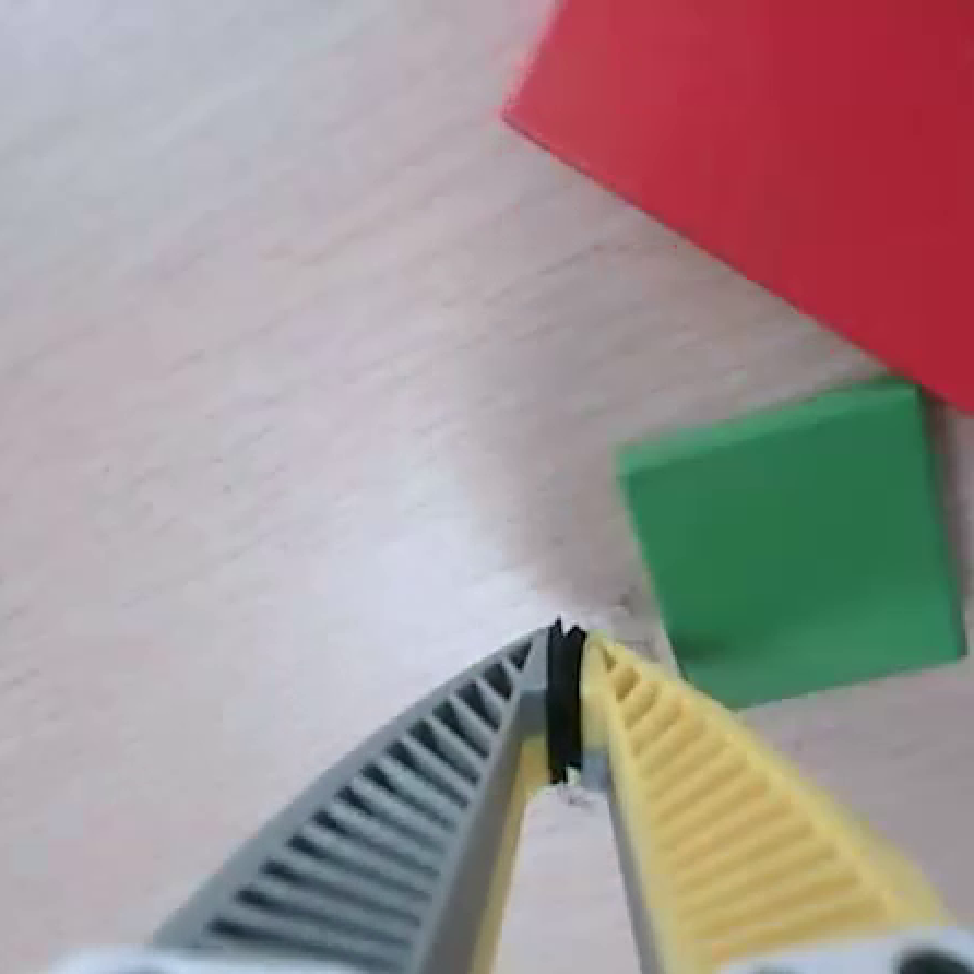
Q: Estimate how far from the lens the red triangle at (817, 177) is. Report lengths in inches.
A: Around 4.1 inches.
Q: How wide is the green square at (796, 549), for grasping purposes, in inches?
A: Around 1.5 inches.
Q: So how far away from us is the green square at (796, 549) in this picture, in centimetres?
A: Around 12.4 centimetres.
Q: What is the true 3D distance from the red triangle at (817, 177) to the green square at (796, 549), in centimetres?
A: Around 4.4 centimetres.
